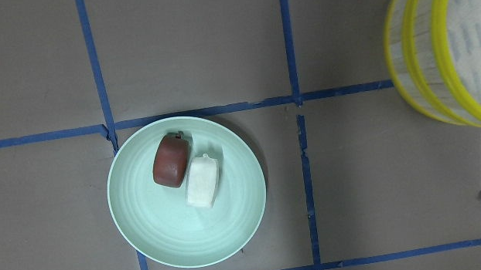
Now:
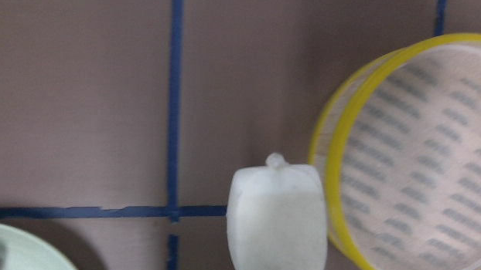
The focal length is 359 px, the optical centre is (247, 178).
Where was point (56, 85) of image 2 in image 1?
[207, 17]
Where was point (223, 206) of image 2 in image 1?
[332, 88]
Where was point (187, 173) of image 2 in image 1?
[304, 67]
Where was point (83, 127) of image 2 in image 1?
[229, 45]
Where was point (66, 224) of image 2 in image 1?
[226, 117]
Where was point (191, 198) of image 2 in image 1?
[309, 86]
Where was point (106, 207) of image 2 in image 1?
[251, 101]
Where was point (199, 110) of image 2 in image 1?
[307, 17]
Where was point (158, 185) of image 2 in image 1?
[285, 79]
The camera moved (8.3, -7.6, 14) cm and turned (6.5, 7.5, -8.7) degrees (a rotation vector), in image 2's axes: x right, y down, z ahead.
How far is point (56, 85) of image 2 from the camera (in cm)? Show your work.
In image 1: (207, 17)
Lens distortion: small
With the camera's turn undone = (207, 17) rotated by (-6.5, -7.5, 8.7) degrees = (183, 54)
Shift in x = 183 - 56 = 127 px
Pixels from centre = 183 - 247 = -64 px
Depth = (focal length * move right - pixels from centre * move ahead) / shift = (359 * 8.3 - (-64) * 14) / 127 = (2979.7 - (-896)) / 127 = 3875.7 / 127 = 30.5 cm
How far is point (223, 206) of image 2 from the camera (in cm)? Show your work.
In image 1: (332, 88)
Lens distortion: small
With the camera's turn undone = (332, 88) rotated by (-6.5, -7.5, 8.7) degrees = (292, 141)
Shift in x = 292 - 223 = 69 px
Pixels from centre = 292 - 247 = 45 px
Depth = (focal length * move right - pixels from centre * move ahead) / shift = (359 * 8.3 - 45 * 14) / 69 = (2979.7 - 630) / 69 = 2349.7 / 69 = 34.1 cm
